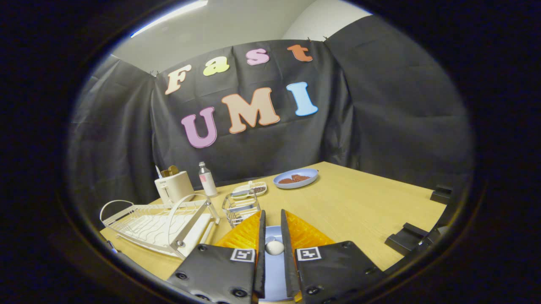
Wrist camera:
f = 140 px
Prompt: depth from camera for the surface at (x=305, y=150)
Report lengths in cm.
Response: It's roughly 93cm from the lens.

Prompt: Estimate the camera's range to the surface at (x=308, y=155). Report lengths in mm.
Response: Looks like 929mm.

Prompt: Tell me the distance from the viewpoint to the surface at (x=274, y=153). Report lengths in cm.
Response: It's roughly 97cm from the lens.

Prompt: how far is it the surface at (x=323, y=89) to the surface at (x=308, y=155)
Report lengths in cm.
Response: Roughly 60cm in a straight line.

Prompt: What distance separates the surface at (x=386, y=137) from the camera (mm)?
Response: It's roughly 689mm from the lens.

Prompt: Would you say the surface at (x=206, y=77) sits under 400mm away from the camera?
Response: no

